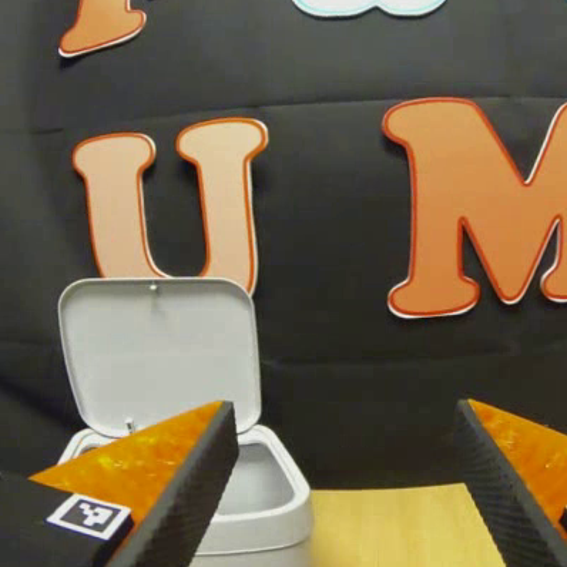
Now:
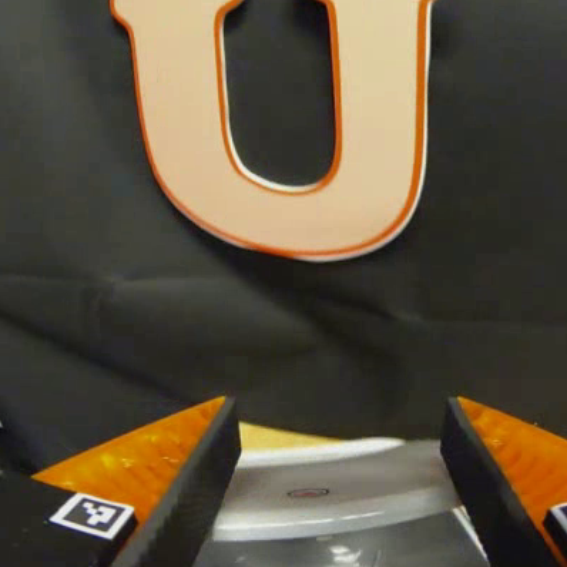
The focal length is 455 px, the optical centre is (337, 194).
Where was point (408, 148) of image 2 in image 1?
[246, 252]
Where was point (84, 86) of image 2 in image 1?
[54, 213]
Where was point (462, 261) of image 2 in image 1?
[292, 319]
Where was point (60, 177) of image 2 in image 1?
[36, 273]
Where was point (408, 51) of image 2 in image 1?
[239, 192]
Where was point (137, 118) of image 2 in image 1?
[88, 236]
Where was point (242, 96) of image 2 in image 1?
[154, 223]
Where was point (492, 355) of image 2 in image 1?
[332, 389]
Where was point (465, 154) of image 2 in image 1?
[282, 250]
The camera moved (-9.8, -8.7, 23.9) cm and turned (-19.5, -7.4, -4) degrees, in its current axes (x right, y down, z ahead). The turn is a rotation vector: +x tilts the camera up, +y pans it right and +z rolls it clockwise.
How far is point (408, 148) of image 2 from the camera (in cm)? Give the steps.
In image 1: (246, 252)
Lens distortion: too large to triangulate
Depth ≈ 36.5 cm
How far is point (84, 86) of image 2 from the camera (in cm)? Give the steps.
In image 1: (54, 213)
Lens distortion: too large to triangulate
Depth ≈ 42.3 cm
